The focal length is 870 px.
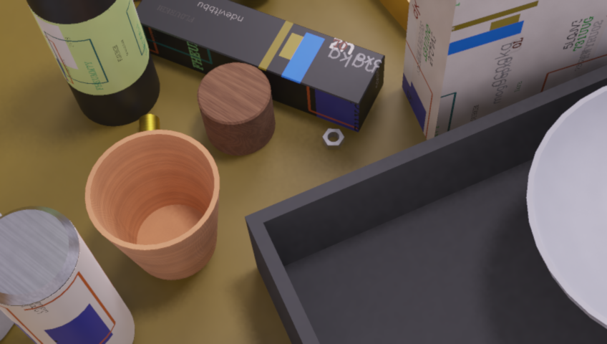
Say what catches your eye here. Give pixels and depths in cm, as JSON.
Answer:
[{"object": "box", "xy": [272, 49], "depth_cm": 59.8}, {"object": "cylinder", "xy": [237, 108], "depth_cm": 56.8}, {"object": "cup", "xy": [157, 201], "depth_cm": 57.4}, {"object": "nut", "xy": [333, 134], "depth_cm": 60.2}]

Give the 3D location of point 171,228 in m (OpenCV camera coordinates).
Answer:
(-0.086, 0.037, 0.573)

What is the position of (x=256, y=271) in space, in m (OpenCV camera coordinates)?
(-0.030, 0.063, 0.560)

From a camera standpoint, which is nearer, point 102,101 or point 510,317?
point 510,317

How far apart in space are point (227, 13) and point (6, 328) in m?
0.257

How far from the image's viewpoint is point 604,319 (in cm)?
43.3

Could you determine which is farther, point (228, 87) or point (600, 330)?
point (228, 87)

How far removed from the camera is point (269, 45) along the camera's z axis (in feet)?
1.969

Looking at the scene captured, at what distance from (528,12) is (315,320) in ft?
0.727

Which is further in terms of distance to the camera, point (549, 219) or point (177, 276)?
point (177, 276)

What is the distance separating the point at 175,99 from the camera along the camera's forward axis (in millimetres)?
626

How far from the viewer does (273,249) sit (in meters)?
0.485

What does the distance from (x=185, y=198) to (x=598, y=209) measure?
257mm

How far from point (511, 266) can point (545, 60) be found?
130 millimetres

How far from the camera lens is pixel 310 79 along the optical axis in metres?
0.585

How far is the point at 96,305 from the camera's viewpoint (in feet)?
1.526

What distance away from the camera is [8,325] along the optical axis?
54.2 centimetres

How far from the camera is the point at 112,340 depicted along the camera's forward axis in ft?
1.653
